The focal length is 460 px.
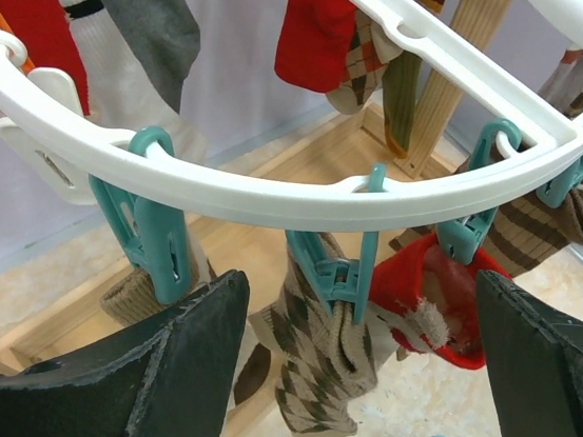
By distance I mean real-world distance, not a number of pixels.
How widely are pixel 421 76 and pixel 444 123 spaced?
6.8cm

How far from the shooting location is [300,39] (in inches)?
19.11

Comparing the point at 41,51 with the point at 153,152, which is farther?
the point at 41,51

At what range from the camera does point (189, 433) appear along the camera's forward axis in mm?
102

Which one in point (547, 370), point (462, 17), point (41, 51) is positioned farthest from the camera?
point (462, 17)

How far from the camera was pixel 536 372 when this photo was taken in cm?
9.2

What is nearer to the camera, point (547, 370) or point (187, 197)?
point (547, 370)

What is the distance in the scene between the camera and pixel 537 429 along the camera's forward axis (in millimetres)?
91

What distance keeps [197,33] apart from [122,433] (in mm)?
381

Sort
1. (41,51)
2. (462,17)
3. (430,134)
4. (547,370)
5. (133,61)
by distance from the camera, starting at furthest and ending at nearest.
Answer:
(430,134), (462,17), (133,61), (41,51), (547,370)

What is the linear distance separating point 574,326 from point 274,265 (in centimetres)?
51.8

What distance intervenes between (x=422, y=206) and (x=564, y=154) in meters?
0.048

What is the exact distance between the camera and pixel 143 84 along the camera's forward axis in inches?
14.95

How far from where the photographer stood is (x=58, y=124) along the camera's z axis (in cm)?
12.6

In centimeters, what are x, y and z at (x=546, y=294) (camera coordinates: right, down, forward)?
(35.7, 10.7, 59.1)

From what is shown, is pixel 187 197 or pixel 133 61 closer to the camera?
pixel 187 197

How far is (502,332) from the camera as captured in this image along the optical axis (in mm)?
114

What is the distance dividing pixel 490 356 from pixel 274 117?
0.654m

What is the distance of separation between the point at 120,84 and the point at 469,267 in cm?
30.0

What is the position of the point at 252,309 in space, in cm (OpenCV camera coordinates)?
(-4.5, 11.0, 56.5)

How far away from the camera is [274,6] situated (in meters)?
0.598

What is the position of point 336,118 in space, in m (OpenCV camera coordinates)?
(0.071, -0.153, 0.695)

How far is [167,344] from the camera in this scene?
9.2cm
